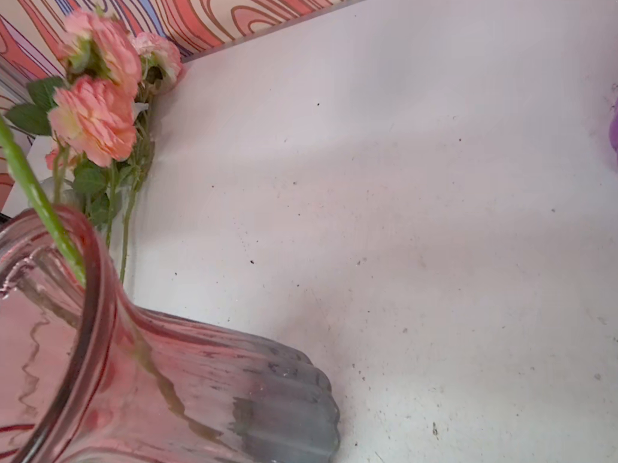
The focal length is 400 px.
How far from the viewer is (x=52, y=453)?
92mm

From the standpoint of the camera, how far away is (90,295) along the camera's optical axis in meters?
0.11

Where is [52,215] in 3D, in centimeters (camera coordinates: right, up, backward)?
(-7.9, 0.4, -11.6)

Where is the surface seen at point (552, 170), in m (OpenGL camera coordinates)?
(0.165, 0.037, -0.300)

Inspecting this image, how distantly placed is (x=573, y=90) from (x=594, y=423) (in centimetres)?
21.9

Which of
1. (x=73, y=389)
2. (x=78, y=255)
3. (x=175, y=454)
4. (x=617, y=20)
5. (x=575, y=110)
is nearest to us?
(x=73, y=389)

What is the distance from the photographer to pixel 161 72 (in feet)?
1.80

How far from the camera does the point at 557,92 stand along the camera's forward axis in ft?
1.07

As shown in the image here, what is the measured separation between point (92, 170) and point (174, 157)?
0.352 feet

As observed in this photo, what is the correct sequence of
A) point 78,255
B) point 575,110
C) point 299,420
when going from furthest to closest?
1. point 575,110
2. point 299,420
3. point 78,255

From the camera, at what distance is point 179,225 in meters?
0.43

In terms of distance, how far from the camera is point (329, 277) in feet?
1.08

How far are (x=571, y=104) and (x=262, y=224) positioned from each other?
255mm

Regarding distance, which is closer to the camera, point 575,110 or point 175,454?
point 175,454

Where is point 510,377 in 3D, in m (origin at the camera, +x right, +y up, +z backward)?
(0.119, -0.084, -0.249)

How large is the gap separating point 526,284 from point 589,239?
45 mm

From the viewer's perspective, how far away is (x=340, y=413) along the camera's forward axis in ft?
0.90

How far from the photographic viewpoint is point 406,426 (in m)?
0.26

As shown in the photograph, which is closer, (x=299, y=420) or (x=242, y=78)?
(x=299, y=420)

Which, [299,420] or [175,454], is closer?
[175,454]

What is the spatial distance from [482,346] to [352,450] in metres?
0.11

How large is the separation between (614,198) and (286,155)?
0.26m

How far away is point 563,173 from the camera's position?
0.973 feet
